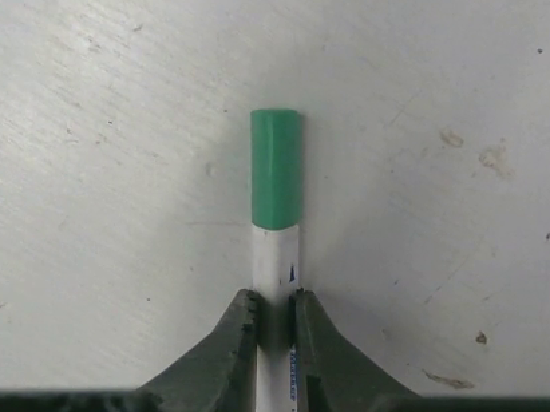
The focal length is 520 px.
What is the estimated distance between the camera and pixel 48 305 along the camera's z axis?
0.153 m

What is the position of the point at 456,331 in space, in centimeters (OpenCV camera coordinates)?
(5.4, 3.7, 15.0)

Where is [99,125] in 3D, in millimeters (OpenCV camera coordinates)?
(-47, -22, 142)

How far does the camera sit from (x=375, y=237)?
14.6 centimetres

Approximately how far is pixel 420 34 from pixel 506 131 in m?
0.034

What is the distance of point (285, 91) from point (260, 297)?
56mm

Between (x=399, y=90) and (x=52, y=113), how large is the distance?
0.092 m

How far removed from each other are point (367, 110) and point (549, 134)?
0.049m

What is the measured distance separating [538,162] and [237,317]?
0.297 feet

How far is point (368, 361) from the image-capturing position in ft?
0.302

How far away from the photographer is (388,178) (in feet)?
0.466

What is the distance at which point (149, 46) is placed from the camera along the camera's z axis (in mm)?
137

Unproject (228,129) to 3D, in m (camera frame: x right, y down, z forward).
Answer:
(-0.012, -0.020, 0.141)

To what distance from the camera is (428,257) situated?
0.480 ft

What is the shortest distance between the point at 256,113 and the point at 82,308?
77 mm

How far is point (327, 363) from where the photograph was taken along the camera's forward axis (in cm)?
9.1

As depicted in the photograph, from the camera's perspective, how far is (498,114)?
0.451 ft

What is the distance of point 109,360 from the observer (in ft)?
0.512
